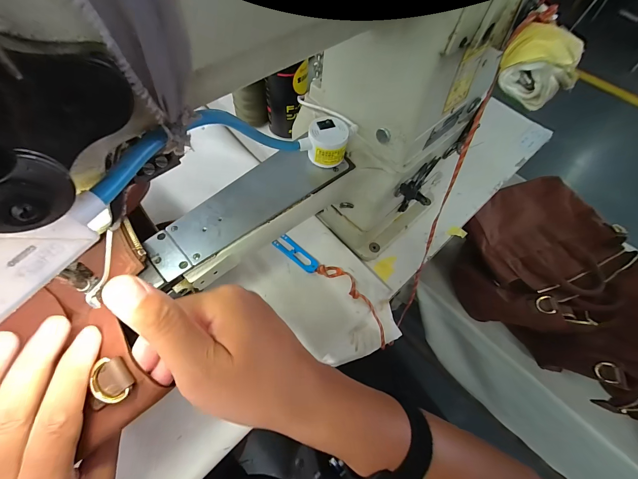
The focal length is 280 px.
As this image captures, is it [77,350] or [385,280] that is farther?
[385,280]

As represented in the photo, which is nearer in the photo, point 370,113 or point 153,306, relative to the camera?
point 153,306

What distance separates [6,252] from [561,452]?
97.8 centimetres

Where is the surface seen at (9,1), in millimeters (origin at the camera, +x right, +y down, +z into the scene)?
(-69, -53, 63)

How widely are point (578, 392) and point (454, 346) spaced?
222mm

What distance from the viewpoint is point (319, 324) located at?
34.0 cm

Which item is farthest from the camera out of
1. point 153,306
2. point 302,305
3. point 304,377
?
point 302,305

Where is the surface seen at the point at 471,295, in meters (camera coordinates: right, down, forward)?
(0.300, 0.109, 0.557)

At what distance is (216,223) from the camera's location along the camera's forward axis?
23.8cm

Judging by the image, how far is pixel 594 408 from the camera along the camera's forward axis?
0.493 metres

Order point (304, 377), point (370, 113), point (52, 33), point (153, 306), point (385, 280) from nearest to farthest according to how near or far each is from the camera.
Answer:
1. point (52, 33)
2. point (153, 306)
3. point (304, 377)
4. point (370, 113)
5. point (385, 280)

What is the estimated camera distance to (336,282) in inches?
14.01

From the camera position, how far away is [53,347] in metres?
0.174

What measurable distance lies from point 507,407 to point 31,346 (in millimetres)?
883

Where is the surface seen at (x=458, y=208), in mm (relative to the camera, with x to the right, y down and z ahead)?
(225, -50, 458)

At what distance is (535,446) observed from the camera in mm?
700

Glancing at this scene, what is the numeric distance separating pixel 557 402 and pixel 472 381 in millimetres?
208

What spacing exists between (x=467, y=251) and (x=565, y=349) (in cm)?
21.7

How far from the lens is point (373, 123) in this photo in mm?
265

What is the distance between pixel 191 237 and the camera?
232 mm

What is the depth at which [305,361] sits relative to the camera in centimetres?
18.6

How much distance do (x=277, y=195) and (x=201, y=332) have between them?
13.8 cm
